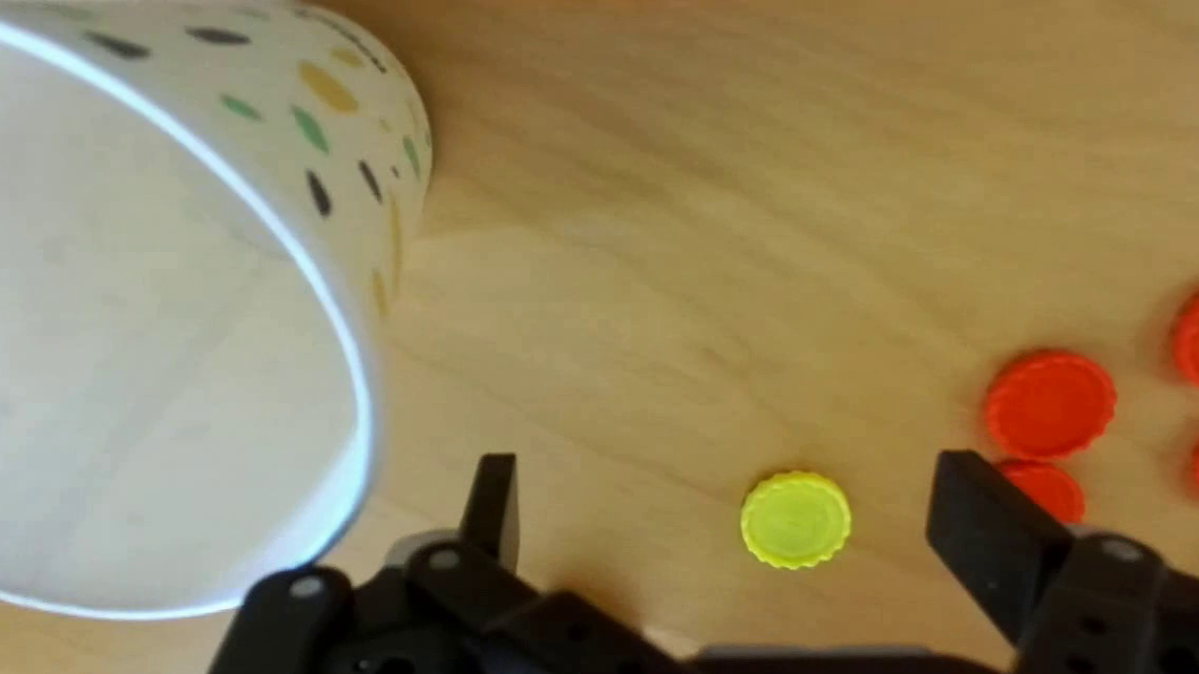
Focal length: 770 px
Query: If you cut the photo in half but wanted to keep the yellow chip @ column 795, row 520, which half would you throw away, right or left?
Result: left
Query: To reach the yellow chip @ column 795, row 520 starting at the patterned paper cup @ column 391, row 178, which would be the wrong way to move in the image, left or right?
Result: left
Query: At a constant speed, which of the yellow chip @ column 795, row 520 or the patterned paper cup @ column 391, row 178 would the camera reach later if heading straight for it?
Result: the yellow chip
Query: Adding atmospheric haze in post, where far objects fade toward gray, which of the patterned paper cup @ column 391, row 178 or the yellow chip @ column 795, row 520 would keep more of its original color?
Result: the patterned paper cup
